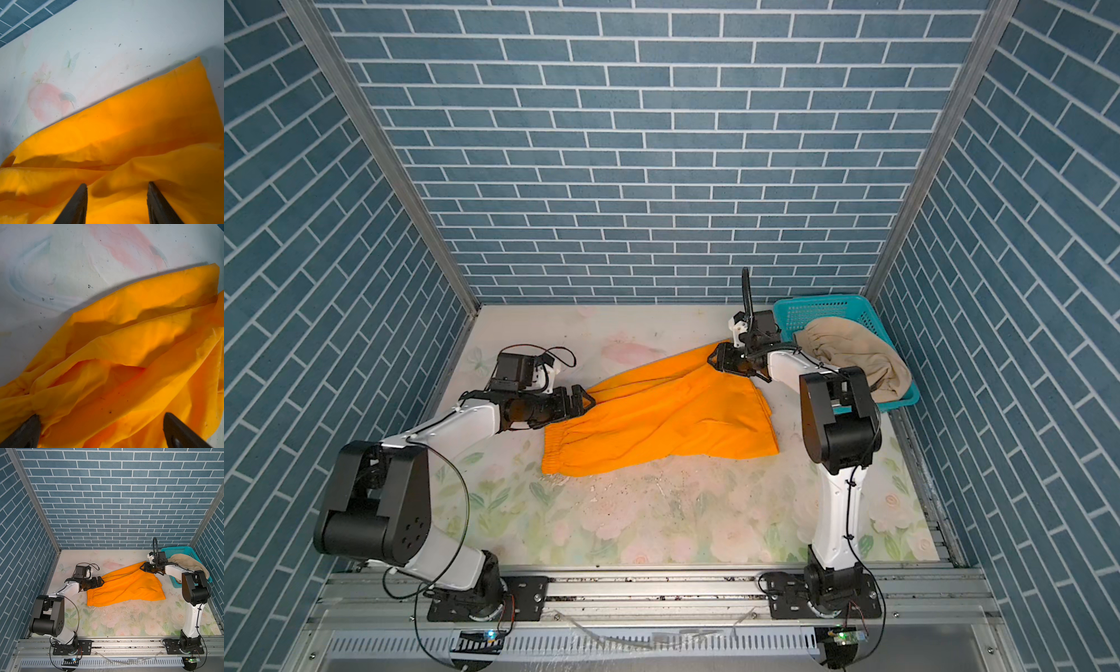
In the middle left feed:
the orange shorts at pixel column 140, row 350 camera distance - 160mm
Own-frame vertical TCP shift toward the orange shorts at pixel column 140, row 350 - up
the orange shorts at pixel column 140, row 350 L/R of the gripper - right
